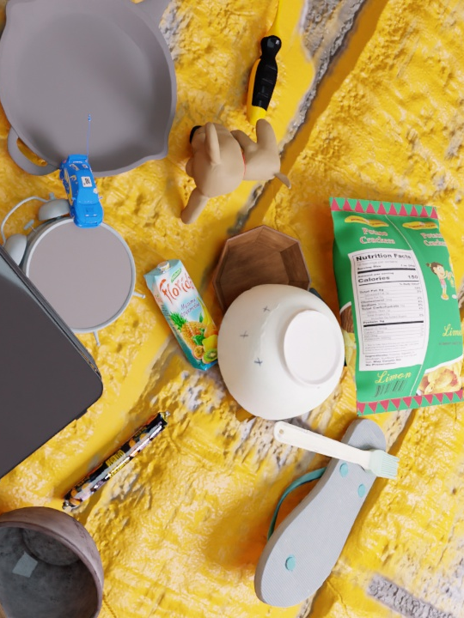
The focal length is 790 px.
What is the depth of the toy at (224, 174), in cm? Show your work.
Edges: (187, 174), (284, 174)
Actual size parallel to the image plane ≈ 10.6 cm
Size in pixels = 284 - 187 = 97 px
Distance = focal length × actual size / size in pixels = 790 × 10.6 / 97 = 86.3 cm
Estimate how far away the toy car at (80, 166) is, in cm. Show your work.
Edges: (87, 114), (101, 222)
Actual size parallel to the image plane ≈ 10.7 cm
Size in pixels = √((101 - 87)² + (222 - 114)²) = 109 px
Distance = focal length × actual size / size in pixels = 790 × 10.7 / 109 = 77.6 cm
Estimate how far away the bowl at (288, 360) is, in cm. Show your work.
Edges: (280, 284), (280, 420)
Actual size parallel to the image plane ≈ 14.9 cm
Size in pixels = 420 - 284 = 136 px
Distance = focal length × actual size / size in pixels = 790 × 14.9 / 136 = 86.6 cm
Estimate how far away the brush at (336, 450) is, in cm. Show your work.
Edges: (273, 428), (397, 469)
Actual size parallel to the image plane ≈ 15.5 cm
Size in pixels = √((397 - 273)² + (469 - 428)²) = 131 px
Distance = focal length × actual size / size in pixels = 790 × 15.5 / 131 = 93.5 cm
